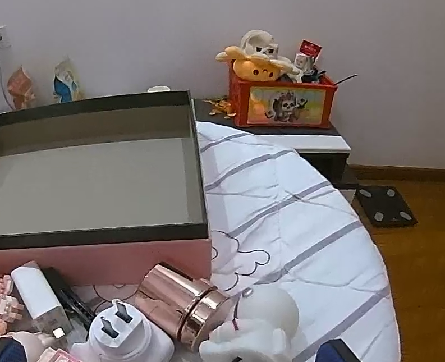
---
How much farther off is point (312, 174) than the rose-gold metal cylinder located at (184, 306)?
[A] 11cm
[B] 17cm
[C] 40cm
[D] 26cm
B
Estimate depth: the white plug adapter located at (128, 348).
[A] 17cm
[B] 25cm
A
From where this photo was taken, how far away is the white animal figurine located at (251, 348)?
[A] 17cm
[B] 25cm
A
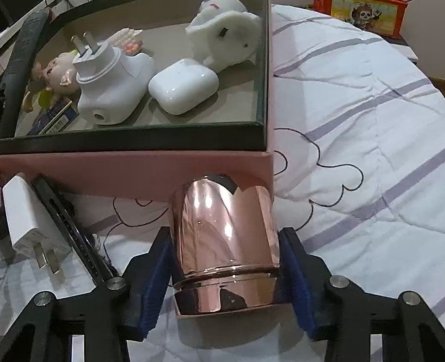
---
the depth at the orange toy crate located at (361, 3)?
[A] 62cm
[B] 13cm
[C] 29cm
A
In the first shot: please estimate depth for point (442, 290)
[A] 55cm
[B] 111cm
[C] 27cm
B
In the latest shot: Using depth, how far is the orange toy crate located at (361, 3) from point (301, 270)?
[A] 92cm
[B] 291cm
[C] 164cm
A
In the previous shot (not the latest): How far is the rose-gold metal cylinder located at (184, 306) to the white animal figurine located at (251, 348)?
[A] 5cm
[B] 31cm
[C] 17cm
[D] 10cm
A
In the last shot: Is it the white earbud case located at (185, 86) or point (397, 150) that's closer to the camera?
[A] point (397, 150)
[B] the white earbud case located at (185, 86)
A
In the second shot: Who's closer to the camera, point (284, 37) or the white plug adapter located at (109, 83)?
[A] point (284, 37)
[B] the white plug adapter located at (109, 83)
B
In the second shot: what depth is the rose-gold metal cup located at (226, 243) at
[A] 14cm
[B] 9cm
B
